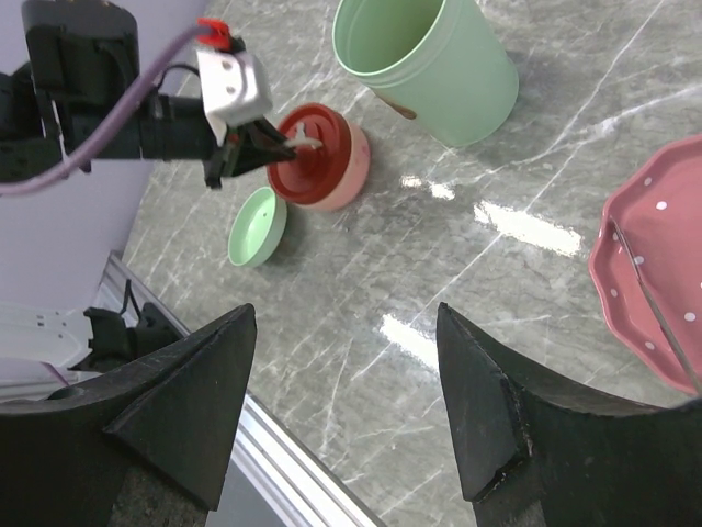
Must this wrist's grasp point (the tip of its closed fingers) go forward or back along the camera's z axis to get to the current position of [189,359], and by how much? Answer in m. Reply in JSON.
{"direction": "back", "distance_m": 0.053}

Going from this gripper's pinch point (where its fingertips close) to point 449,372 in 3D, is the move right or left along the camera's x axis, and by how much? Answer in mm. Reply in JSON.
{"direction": "right", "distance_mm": 32}

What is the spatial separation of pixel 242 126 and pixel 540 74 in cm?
27.9

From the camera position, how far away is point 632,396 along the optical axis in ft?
1.078

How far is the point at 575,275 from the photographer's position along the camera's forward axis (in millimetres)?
363

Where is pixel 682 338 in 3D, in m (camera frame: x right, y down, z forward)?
(0.233, 0.056, 0.307)

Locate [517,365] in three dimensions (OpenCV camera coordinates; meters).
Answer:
(0.034, 0.022, 0.092)

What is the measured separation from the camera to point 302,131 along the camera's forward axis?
1.615 ft

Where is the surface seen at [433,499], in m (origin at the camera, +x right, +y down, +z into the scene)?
(0.072, 0.228, 0.410)

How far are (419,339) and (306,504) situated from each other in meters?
0.245

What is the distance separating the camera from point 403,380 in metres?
0.448

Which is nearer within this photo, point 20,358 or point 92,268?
point 20,358

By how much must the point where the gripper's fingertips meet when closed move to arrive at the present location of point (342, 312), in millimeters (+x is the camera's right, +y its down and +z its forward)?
(-14, 41, 356)

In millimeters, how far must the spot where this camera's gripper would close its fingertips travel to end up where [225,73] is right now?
247

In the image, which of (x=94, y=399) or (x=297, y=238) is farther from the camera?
(x=297, y=238)

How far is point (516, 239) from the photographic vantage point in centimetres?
39.7

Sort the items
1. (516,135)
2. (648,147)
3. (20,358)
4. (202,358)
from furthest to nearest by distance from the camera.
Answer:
(20,358)
(516,135)
(648,147)
(202,358)

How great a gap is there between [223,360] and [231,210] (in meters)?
0.573

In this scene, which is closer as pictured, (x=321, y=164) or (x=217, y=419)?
(x=217, y=419)

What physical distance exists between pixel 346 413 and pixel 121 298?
1.859 ft

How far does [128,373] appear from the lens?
0.288 feet

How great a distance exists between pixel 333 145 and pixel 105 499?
434mm

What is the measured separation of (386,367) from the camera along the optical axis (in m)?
0.461

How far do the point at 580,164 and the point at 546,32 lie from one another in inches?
5.38

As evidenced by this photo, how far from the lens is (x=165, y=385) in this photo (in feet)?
0.270

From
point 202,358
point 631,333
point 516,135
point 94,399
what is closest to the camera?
point 94,399

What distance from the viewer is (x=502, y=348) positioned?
0.103 m
